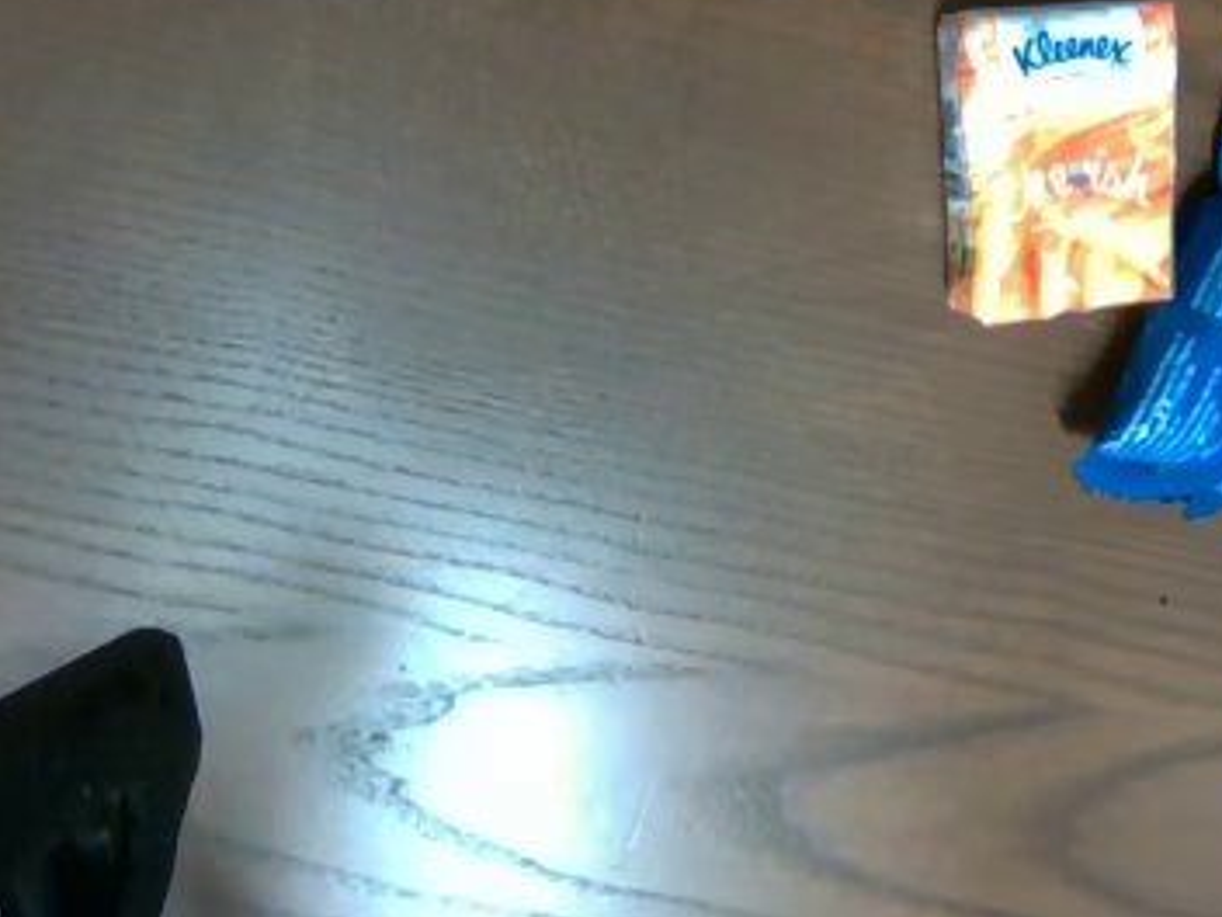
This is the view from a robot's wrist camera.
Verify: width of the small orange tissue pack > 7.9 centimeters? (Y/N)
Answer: N
